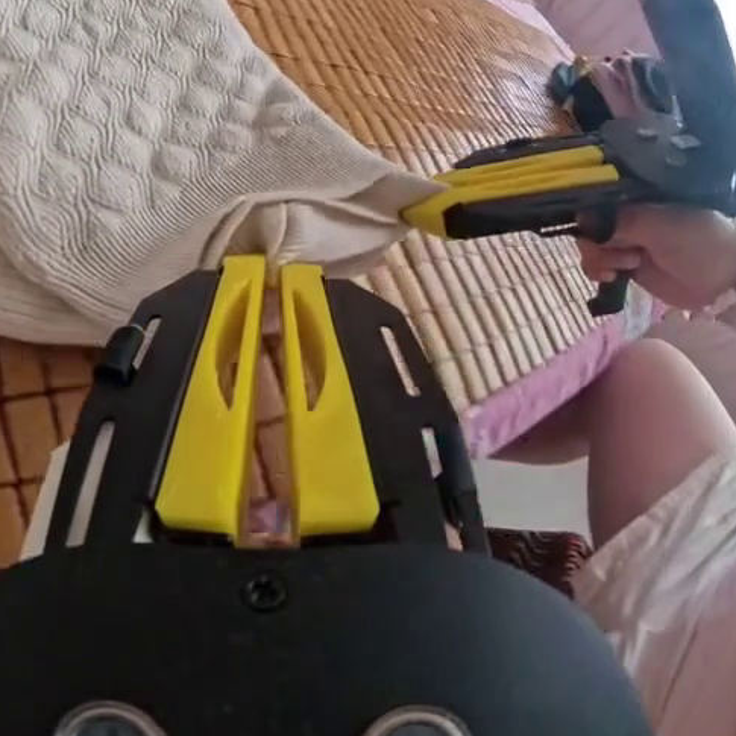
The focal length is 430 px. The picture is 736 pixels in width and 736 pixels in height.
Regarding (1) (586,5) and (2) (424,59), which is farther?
(1) (586,5)

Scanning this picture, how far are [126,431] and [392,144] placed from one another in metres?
0.460

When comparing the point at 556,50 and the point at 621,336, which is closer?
the point at 621,336

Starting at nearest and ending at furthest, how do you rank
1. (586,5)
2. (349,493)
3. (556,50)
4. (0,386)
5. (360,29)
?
(349,493) < (0,386) < (360,29) < (556,50) < (586,5)

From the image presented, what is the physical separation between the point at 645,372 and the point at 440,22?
30.88 inches

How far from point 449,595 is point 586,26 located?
2.745 metres

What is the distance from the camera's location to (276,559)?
58mm

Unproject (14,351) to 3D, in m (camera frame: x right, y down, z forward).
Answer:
(-0.201, 0.002, 0.194)

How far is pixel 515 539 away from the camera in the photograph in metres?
0.544

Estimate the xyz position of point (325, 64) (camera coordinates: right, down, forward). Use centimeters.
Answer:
(-3.9, -36.3, 43.1)

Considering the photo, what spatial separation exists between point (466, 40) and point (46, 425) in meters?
0.999

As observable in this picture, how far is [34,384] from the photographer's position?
0.652 feet

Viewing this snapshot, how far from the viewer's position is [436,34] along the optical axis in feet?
2.188

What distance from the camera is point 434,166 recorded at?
0.476 meters

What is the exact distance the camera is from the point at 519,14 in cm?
120.6

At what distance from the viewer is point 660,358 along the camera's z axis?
657mm

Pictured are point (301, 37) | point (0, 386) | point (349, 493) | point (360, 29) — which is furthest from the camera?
point (360, 29)

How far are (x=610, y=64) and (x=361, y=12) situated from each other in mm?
637

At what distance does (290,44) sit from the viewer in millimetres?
406

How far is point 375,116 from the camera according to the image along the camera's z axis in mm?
445

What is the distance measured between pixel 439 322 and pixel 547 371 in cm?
19.1

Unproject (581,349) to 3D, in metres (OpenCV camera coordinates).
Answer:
(0.295, -0.012, 0.568)
